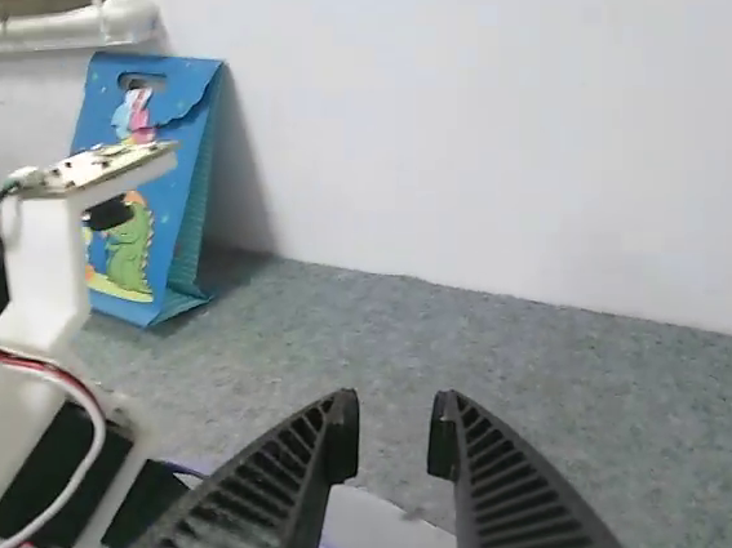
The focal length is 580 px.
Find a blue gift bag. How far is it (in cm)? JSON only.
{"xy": [143, 99], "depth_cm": 58.2}
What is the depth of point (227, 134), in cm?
62.8
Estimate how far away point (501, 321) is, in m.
0.51
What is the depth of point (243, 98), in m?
0.59
